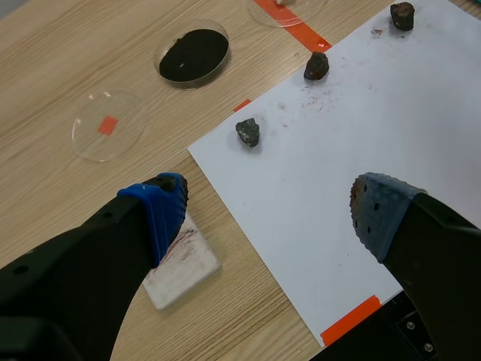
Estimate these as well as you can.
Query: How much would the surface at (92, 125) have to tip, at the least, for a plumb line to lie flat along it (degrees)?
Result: 90
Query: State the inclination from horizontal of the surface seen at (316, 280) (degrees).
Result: 1
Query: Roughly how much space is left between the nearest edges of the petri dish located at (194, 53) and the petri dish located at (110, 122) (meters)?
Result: 0.034
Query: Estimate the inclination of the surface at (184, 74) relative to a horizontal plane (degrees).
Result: 3
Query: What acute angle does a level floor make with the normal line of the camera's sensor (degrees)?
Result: 65
